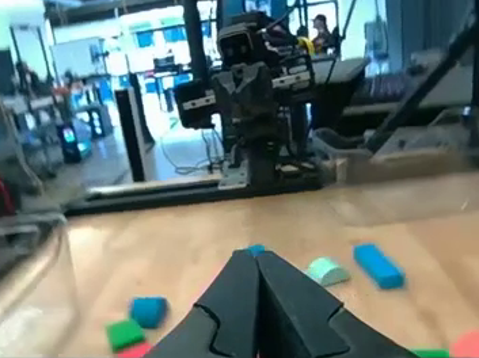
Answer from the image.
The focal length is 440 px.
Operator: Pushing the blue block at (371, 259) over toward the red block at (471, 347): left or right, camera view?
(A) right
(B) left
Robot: A
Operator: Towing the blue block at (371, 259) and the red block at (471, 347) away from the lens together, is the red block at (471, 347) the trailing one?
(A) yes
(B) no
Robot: A
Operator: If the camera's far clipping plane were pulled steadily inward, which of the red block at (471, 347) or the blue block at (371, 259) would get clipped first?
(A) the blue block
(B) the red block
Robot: A
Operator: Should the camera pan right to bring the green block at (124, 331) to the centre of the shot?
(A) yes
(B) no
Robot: B
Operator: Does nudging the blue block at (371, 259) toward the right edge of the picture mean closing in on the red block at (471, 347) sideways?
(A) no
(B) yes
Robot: B
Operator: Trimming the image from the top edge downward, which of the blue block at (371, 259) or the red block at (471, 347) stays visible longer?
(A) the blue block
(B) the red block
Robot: B
